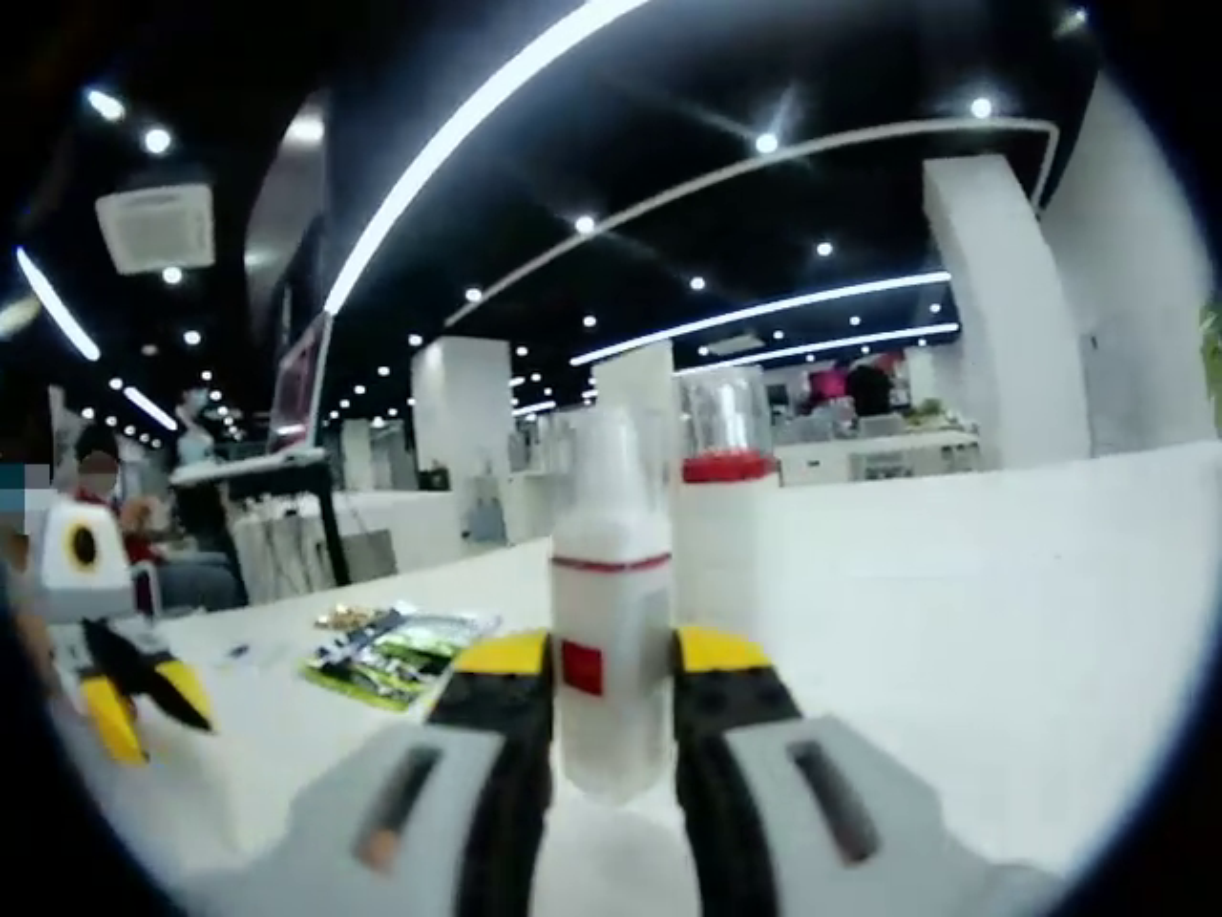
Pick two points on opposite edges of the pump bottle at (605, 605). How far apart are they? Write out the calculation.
True span: about 2.9 cm
Edges: (552, 605), (671, 605)
Span in the image = 671 - 552 = 119 px
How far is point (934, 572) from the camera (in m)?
0.261
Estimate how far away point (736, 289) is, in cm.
428.9
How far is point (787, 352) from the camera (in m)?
5.055
